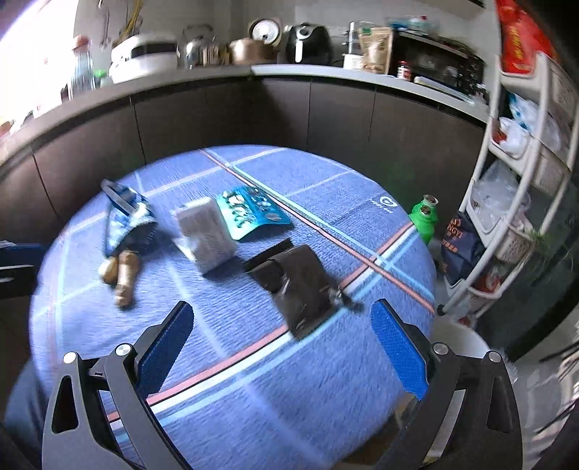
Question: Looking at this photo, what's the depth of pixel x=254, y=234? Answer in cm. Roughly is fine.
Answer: Roughly 24 centimetres.

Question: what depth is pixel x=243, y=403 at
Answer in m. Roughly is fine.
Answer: It's roughly 0.12 metres from the lens.

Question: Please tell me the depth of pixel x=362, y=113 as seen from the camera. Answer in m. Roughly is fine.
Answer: That's 0.84 metres.

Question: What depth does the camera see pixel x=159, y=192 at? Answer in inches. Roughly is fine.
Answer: I'd estimate 12 inches.

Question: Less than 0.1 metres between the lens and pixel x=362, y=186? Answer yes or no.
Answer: no

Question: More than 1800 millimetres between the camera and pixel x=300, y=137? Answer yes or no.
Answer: no

